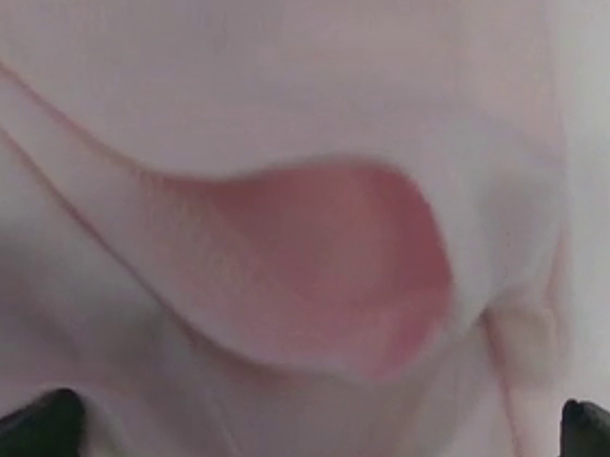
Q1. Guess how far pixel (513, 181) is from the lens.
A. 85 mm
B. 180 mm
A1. B.

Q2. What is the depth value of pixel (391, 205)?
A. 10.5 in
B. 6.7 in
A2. B.

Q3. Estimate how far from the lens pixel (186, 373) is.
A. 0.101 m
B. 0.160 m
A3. B.

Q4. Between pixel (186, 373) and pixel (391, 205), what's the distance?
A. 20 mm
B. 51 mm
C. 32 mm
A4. B.

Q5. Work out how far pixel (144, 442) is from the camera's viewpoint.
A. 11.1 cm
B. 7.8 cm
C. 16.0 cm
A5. C.

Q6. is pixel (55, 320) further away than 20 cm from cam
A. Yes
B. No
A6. B.

